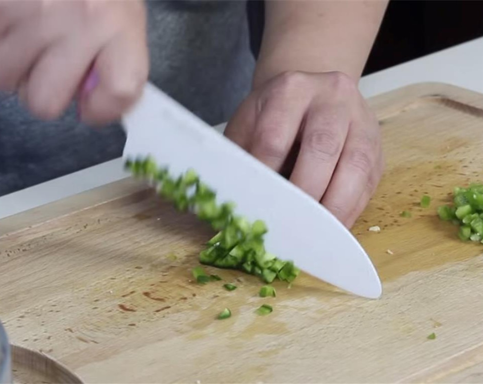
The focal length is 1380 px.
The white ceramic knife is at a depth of 70.6 cm.
